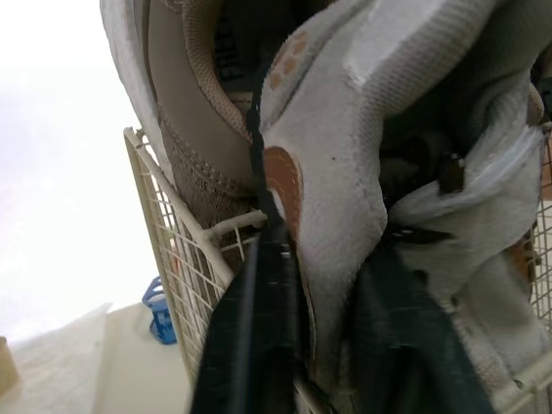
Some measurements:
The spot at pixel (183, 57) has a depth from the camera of 11.9 cm.
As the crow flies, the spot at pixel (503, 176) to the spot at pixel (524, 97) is 1.5 cm.
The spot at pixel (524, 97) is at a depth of 6.8 cm.
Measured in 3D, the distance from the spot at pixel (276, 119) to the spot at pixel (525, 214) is 5.2 cm.
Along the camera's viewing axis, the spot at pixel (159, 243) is 21.0 cm out.
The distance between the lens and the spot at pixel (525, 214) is 7.4 cm.
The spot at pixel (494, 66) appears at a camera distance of 6.7 cm.
